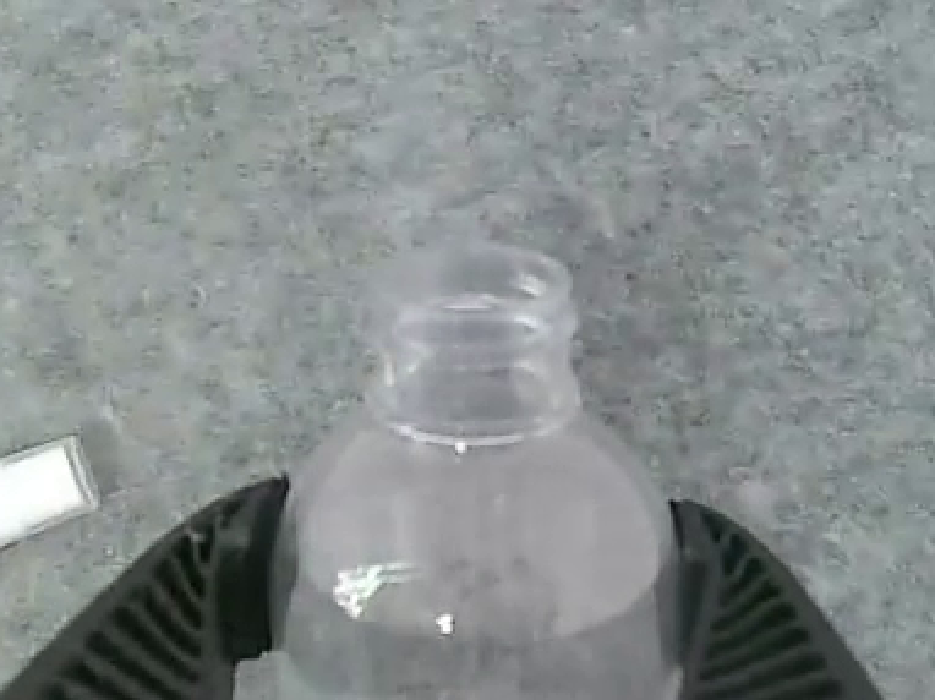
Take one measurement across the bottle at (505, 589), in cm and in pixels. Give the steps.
True span ≈ 4.5 cm
Endpoints: (272, 589), (674, 589)
Span in the image = 674 - 272 = 402 px
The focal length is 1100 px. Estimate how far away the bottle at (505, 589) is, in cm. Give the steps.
Distance = focal length · true span / span in the image = 1100 · 4.5 / 402 = 12.3 cm
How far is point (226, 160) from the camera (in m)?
0.29
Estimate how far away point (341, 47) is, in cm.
30.2
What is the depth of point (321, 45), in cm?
30.2
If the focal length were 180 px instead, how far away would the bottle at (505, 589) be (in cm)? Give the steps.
Distance = focal length · true span / span in the image = 180 · 4.5 / 402 = 2.0 cm
